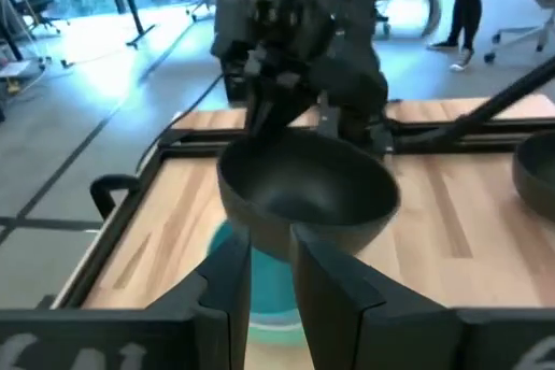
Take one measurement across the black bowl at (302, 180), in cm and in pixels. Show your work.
True size: about 14.6 cm
Edges: (222, 200), (396, 184)
Apparent size = sqrt((396 - 222)^2 + (200 - 184)^2) = 175 px
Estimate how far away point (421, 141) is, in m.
0.579
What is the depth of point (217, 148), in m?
0.678
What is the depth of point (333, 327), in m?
0.069
